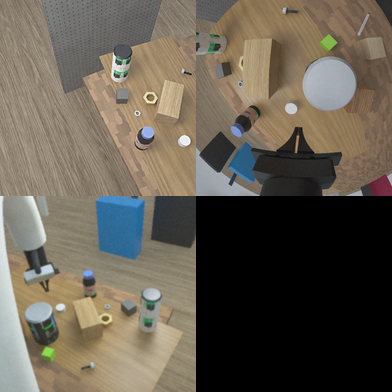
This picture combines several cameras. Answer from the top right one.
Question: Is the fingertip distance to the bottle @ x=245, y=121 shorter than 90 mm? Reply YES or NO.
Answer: NO.

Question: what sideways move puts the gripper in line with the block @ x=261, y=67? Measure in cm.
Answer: Left 6.8 cm.

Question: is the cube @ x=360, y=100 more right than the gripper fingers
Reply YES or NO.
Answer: YES.

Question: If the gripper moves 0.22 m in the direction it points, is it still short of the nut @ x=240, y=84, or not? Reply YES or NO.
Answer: NO.

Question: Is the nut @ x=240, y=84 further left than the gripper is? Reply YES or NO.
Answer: YES.

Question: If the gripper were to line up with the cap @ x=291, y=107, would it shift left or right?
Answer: Left.

